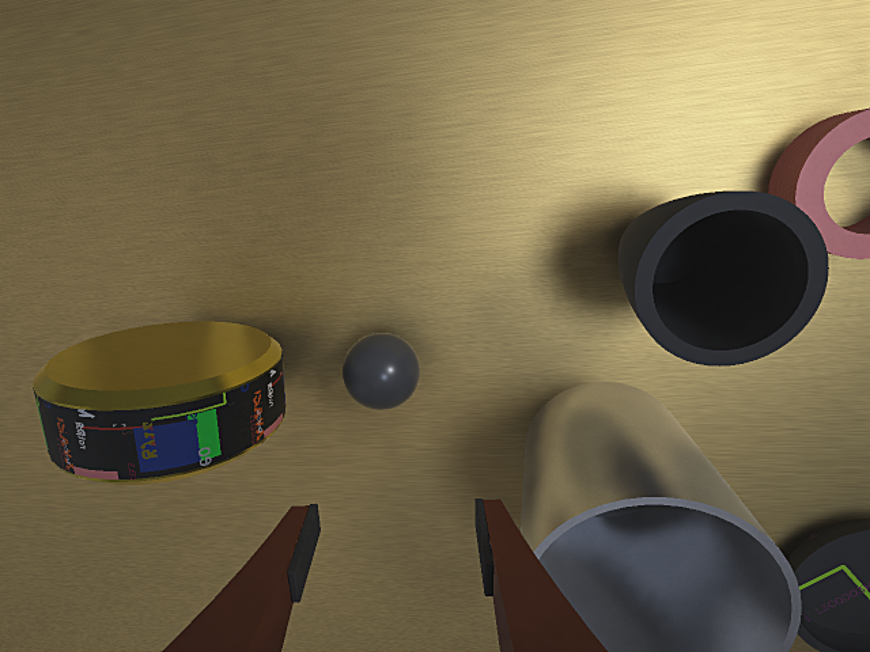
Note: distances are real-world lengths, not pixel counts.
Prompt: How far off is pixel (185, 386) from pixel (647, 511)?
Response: Roughly 0.20 m

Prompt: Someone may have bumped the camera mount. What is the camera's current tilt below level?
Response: Roughly 71 degrees

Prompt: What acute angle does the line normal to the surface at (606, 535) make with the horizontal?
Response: Roughly 3 degrees

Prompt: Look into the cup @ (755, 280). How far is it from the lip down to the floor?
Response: Roughly 0.06 m

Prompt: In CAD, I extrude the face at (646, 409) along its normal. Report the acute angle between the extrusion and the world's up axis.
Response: Roughly 87 degrees

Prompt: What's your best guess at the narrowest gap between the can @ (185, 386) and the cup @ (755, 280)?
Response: Roughly 0.13 m

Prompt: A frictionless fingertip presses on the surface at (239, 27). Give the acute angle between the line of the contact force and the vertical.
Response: Roughly 0 degrees

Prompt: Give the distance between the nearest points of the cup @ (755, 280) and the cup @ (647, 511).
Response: Roughly 0.03 m

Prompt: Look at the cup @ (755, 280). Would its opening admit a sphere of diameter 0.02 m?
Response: Yep

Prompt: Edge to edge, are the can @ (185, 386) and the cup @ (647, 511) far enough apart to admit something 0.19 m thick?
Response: Nope

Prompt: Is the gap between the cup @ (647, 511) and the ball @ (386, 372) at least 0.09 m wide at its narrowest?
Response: Nope

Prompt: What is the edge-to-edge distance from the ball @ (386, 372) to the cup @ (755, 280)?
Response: Roughly 0.09 m

